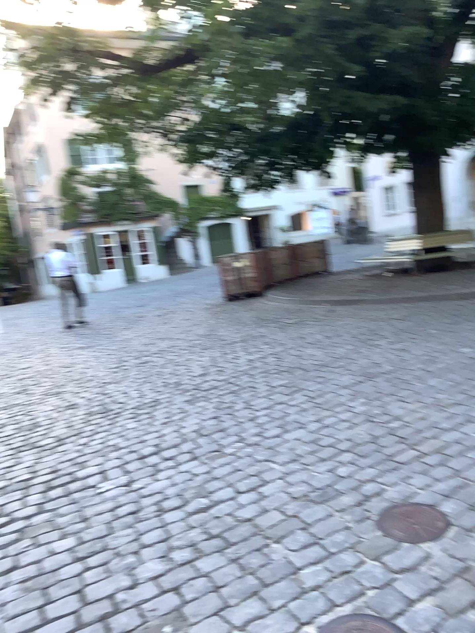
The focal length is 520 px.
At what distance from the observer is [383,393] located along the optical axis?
3.96m

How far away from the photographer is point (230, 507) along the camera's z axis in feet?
8.55

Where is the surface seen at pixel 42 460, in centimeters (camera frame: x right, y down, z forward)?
(-132, 102, 356)

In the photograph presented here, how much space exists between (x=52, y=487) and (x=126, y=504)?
611 mm

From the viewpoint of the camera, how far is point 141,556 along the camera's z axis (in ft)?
7.56

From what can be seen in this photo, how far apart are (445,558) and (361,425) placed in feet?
4.65

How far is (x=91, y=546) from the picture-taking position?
2.44m

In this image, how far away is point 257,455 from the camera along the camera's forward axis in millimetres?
3168

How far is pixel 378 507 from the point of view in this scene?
2.41 m

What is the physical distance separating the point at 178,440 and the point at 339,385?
144 centimetres

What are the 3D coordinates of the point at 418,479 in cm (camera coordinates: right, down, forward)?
(91, 85, 262)

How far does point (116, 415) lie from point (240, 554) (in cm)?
234

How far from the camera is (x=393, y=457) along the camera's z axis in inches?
114

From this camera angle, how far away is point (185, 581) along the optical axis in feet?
6.84

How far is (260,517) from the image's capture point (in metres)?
2.47

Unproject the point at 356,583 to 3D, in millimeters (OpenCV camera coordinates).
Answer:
(440, 1007, 1923)
